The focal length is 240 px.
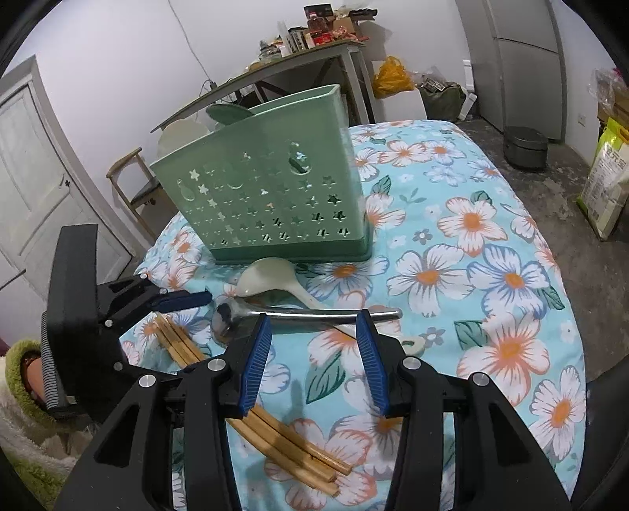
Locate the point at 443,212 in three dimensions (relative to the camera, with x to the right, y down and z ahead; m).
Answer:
(0.125, -0.046, 0.203)

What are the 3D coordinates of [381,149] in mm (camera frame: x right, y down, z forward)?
(98, -154, 304)

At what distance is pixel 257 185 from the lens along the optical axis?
0.576 feet

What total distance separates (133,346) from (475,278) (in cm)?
35.9

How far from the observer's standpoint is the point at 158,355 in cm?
20.1

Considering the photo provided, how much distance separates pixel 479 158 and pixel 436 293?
0.744ft

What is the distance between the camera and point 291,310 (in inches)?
7.31

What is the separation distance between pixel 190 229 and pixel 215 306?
15.6cm

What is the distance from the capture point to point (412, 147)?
0.29 m

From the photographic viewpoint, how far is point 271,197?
18.3cm

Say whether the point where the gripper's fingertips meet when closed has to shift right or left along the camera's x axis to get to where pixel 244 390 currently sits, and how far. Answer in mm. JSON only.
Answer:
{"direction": "left", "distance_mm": 23}

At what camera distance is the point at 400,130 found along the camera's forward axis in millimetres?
334

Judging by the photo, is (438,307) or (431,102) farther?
(431,102)

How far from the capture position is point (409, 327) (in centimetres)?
15.2

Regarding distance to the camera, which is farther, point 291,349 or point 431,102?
point 431,102

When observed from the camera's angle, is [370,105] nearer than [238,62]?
Yes

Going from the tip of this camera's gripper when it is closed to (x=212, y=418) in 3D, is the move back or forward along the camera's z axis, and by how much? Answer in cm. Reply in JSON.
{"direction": "back", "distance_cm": 7.7}

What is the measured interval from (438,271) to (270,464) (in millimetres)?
185

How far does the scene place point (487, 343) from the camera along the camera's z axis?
12.0 centimetres

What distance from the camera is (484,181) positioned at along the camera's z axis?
21.2 centimetres

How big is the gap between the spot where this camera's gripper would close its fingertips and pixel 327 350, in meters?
0.04

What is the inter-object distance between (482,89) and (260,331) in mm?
2190

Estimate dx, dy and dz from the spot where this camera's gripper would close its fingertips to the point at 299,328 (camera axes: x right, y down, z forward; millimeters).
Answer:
(-10, 16, 53)

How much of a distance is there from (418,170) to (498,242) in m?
0.14

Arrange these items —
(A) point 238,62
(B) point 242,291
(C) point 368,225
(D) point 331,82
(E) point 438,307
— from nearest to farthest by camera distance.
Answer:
(E) point 438,307 < (B) point 242,291 < (C) point 368,225 < (D) point 331,82 < (A) point 238,62

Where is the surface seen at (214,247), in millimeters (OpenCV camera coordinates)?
(-109, -14, 257)

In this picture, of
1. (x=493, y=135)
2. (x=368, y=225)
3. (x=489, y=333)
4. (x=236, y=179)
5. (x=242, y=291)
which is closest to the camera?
(x=489, y=333)
